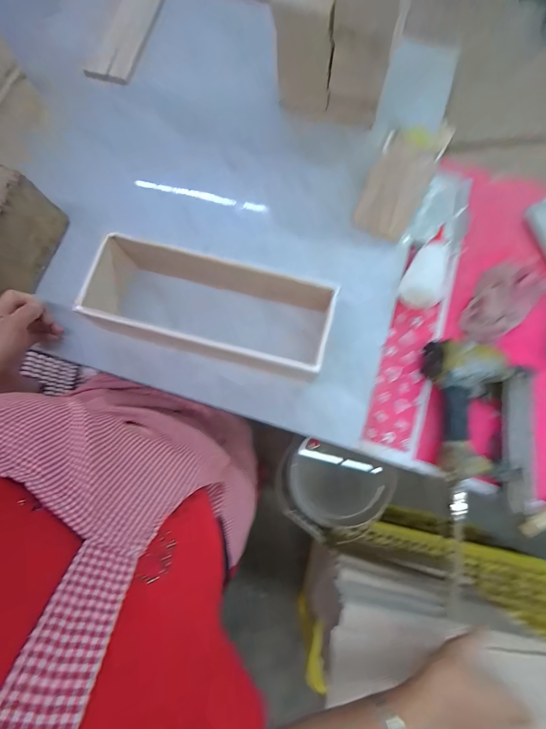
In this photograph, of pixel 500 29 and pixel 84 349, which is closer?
pixel 84 349

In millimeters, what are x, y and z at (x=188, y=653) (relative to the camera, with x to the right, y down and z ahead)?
(-53, 184, 182)

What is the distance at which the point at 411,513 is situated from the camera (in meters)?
0.99

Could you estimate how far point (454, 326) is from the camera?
492 mm

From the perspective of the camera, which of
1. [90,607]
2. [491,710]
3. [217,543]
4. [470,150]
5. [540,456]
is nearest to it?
[90,607]

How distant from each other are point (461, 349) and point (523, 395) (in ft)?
0.41

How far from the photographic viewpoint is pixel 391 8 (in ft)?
1.31

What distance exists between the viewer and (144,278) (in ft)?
1.65

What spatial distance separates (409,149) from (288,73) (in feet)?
0.95

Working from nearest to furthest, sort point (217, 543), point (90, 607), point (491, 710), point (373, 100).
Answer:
point (90, 607), point (217, 543), point (491, 710), point (373, 100)

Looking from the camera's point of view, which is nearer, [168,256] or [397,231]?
[168,256]

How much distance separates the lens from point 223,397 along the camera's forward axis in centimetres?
46.1

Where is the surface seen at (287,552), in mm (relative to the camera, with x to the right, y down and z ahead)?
(51, 661, 1007)

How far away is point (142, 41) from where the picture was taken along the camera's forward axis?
23.63 inches

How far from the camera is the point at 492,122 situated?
1.936ft

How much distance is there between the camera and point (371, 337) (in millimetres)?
485

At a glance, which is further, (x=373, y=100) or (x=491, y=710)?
(x=373, y=100)

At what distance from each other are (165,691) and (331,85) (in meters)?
0.74

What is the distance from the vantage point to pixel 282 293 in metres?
0.45

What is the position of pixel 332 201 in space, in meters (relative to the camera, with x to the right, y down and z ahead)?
(0.136, -0.369, 0.696)

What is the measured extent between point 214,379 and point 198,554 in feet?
0.88

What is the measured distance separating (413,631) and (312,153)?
2.764 ft

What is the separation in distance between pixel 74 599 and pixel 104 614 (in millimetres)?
18
